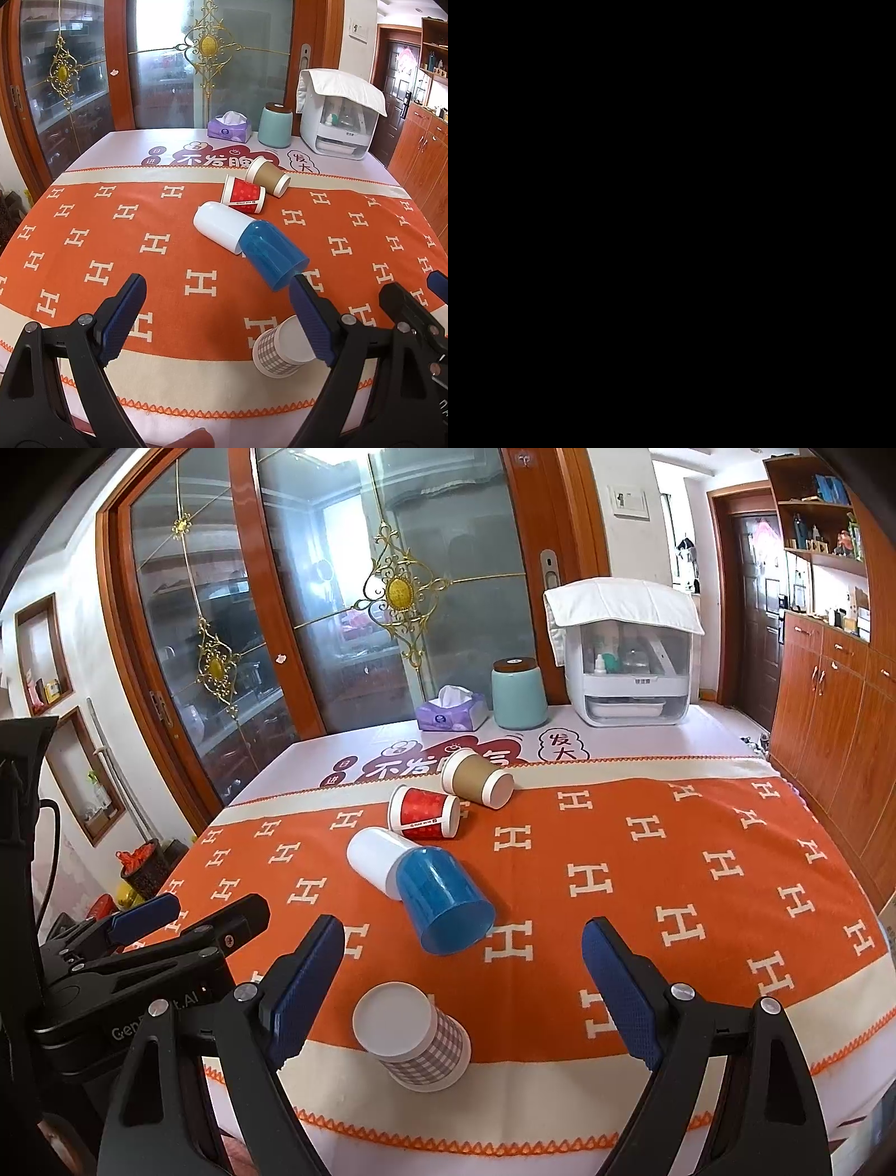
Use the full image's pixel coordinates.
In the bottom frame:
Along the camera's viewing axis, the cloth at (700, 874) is 0.325 m out.
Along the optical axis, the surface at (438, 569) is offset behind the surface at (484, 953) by 0.319 m.
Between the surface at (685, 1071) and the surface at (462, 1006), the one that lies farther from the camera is the surface at (462, 1006).
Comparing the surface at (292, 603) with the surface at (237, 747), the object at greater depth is the surface at (237, 747).
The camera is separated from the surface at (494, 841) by 0.436 m.
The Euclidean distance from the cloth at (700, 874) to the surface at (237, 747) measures 1.528 m.
